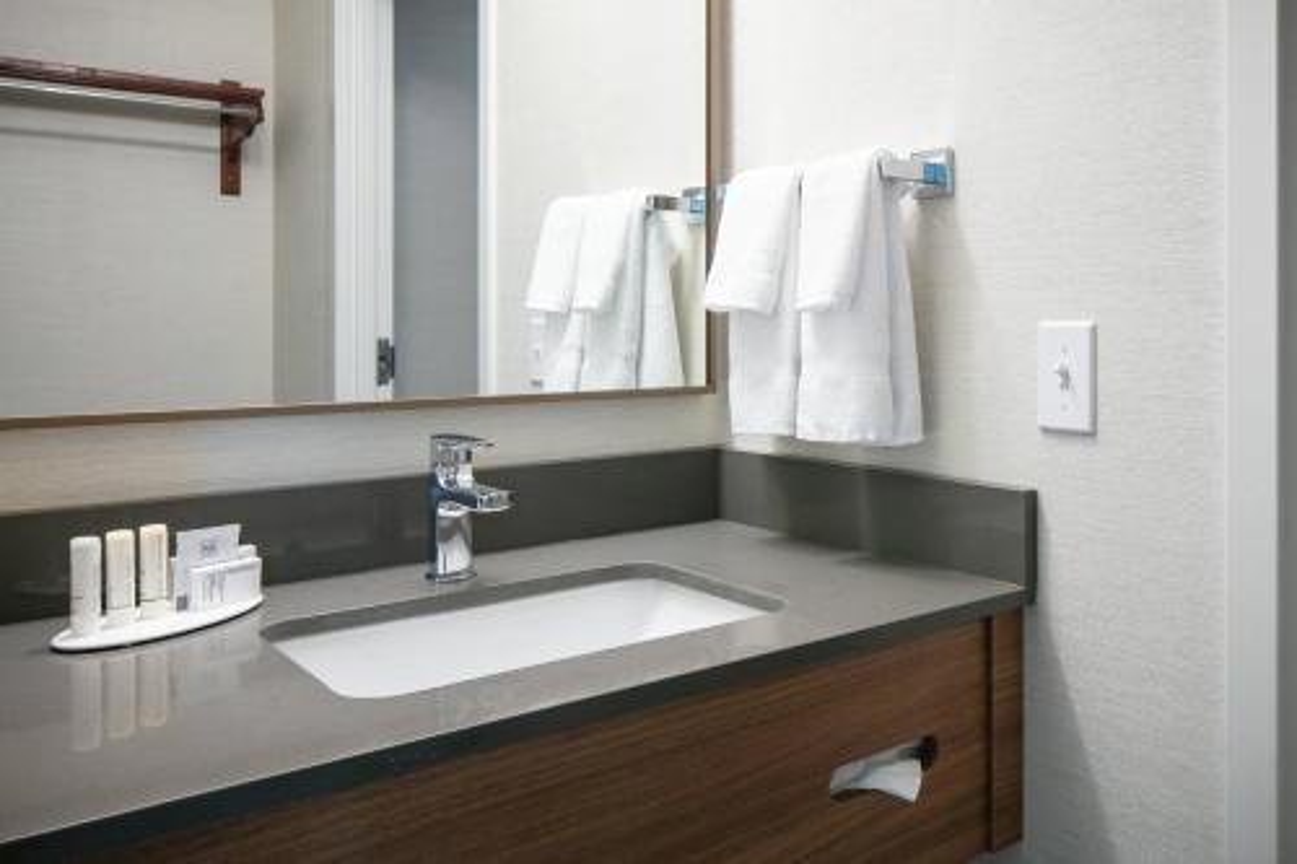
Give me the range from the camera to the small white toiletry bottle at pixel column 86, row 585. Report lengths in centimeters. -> 138.0 centimeters
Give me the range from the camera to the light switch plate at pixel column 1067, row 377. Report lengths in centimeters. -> 151.0 centimeters
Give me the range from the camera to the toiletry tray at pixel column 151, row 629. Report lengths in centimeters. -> 139.2 centimeters
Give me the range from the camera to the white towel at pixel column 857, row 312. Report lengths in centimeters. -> 160.5 centimeters
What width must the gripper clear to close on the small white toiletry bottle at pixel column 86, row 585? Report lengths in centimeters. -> 2.6 centimeters
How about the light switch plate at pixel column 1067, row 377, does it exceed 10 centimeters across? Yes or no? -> No
